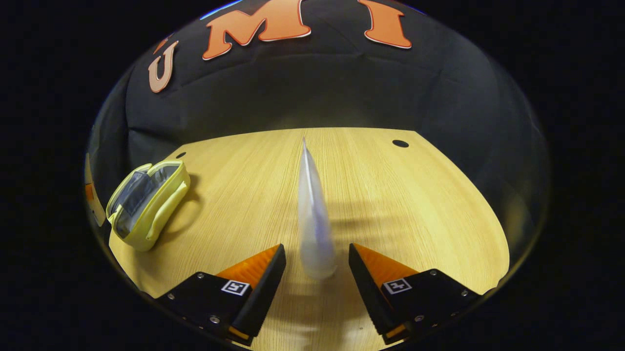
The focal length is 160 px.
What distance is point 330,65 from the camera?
1.130 ft

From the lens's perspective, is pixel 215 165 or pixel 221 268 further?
pixel 215 165

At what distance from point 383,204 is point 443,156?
12.81 inches

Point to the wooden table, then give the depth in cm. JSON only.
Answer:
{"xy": [390, 204], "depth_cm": 23.7}

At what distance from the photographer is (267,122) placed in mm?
519

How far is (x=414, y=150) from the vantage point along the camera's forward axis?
1.242ft

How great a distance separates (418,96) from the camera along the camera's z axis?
388mm

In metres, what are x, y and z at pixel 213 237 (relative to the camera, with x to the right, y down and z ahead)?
(-0.163, 0.108, 0.201)

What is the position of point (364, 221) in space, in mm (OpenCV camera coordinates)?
(77, 71, 219)

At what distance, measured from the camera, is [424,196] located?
242 millimetres

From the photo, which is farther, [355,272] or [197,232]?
[197,232]

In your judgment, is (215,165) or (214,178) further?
(215,165)

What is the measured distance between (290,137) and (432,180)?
43.0 centimetres

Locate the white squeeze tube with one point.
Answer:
(313, 219)

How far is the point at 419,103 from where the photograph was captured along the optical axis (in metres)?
0.410

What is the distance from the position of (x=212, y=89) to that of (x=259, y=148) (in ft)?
1.092

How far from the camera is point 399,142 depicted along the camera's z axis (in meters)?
0.420

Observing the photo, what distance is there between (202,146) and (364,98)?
2.198 feet

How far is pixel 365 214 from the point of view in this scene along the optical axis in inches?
9.00
